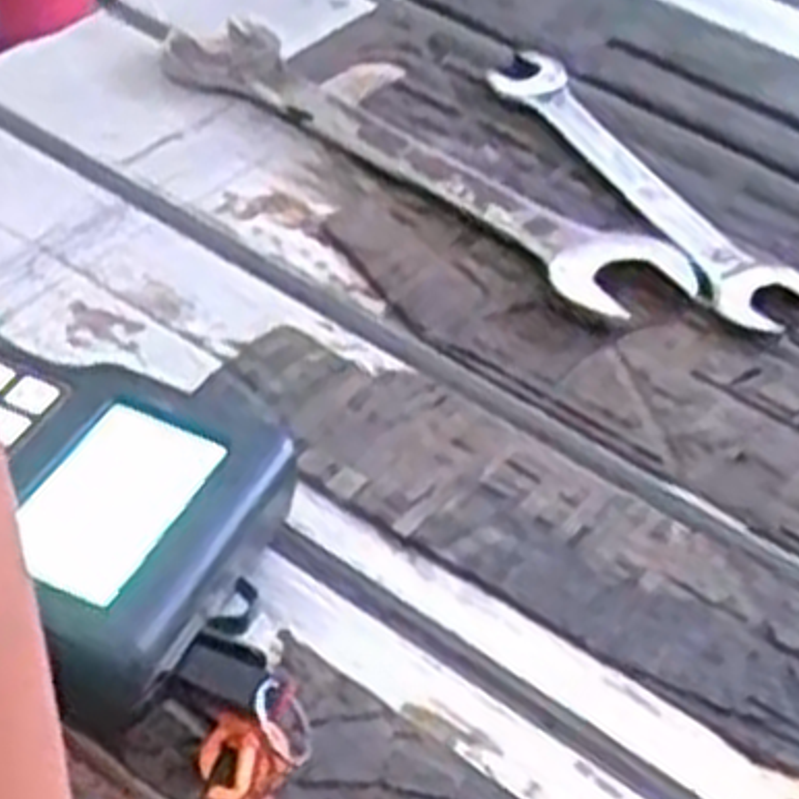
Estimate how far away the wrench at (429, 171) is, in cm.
65.7
